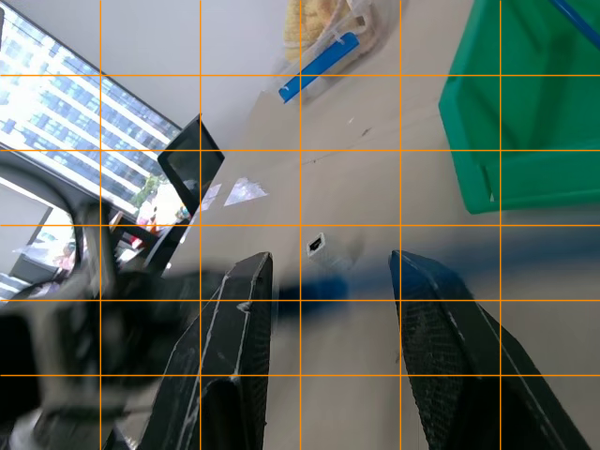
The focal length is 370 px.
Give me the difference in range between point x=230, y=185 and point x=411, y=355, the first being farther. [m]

0.585 m.

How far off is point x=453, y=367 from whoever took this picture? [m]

0.063 m.

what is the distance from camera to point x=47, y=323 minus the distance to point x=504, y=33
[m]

-0.063 m.

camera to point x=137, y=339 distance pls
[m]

0.167 m.

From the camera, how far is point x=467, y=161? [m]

0.190 m.

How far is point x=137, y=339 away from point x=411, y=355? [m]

0.131 m.

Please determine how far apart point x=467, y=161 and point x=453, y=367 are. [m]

0.152 m.

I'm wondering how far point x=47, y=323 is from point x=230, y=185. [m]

0.530 m.

